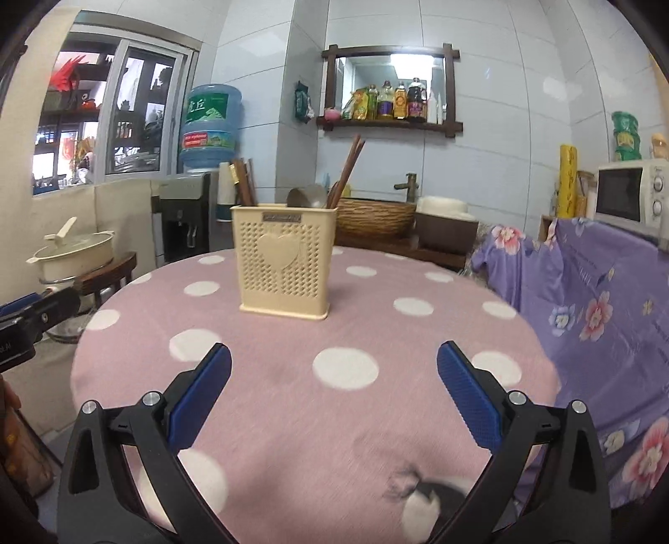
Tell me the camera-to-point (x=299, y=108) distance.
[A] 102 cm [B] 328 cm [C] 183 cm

A

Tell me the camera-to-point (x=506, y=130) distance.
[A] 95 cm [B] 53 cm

A

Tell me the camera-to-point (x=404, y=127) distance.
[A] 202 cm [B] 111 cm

B

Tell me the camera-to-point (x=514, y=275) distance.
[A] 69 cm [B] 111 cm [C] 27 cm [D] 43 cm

A

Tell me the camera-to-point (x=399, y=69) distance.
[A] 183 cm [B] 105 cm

B

